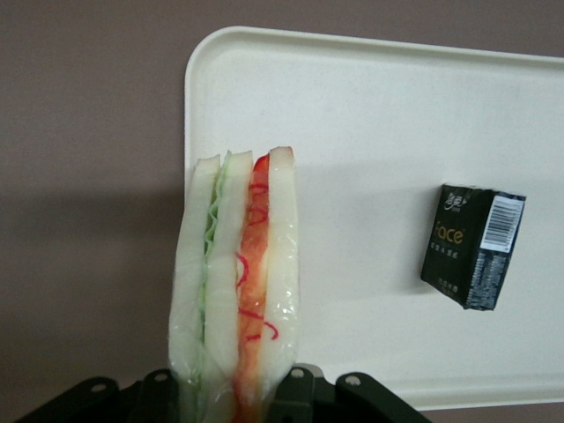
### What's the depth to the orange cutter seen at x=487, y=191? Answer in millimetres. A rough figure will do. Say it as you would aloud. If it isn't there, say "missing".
missing

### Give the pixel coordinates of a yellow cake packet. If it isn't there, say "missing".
missing

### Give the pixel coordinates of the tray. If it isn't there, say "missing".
x=370, y=115

